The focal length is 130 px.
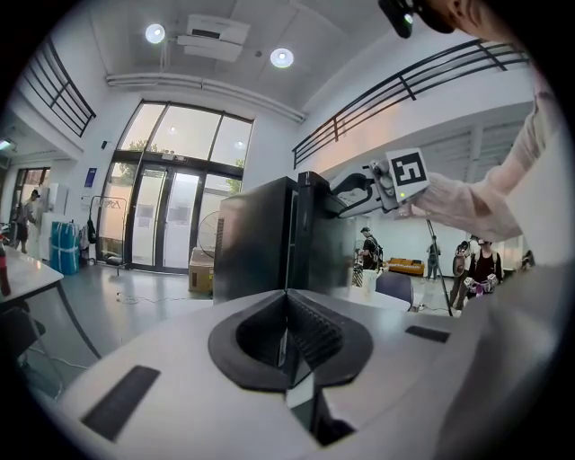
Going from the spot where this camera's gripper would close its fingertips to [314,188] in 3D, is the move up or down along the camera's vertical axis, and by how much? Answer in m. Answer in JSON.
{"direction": "up", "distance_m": 0.122}

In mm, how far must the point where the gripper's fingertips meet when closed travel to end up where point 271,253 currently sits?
153

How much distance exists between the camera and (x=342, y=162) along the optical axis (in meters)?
2.12

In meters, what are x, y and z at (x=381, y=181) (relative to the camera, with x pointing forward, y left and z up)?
(0.219, -0.179, 0.083)

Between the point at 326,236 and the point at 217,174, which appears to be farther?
the point at 217,174

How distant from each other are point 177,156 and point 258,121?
2522 mm

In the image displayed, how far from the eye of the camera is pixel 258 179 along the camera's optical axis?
11.358 ft

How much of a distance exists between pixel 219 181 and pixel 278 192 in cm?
353.9

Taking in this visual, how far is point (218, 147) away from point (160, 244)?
9.405 ft

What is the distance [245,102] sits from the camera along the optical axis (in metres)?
3.16

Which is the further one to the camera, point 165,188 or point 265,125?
point 265,125

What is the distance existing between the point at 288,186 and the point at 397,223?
288.93 inches

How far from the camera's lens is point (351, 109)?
83.37 inches

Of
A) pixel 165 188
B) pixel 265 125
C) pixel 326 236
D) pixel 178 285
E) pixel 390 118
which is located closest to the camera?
pixel 326 236

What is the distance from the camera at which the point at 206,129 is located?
2974 millimetres

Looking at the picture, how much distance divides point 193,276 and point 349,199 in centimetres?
521.8

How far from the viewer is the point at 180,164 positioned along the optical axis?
2.62 meters

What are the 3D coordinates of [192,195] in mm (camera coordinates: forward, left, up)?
(2851, 2259, 713)

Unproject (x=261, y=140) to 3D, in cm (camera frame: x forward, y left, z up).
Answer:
(354.2, 71.6, 245.9)

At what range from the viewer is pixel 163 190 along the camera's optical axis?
8.138 ft

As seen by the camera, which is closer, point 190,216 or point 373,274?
point 373,274

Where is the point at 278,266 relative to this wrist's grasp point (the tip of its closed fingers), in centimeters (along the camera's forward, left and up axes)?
(13.5, 2.4, -2.4)

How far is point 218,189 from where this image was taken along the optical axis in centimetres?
317.3

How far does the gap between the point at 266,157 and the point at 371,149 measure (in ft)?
9.11

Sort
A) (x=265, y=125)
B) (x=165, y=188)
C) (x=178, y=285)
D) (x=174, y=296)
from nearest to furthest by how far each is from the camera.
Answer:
(x=174, y=296) → (x=178, y=285) → (x=165, y=188) → (x=265, y=125)

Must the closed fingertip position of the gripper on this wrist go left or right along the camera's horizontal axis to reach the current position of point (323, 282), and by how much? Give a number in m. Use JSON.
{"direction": "right", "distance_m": 0.074}

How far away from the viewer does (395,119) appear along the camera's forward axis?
1268mm
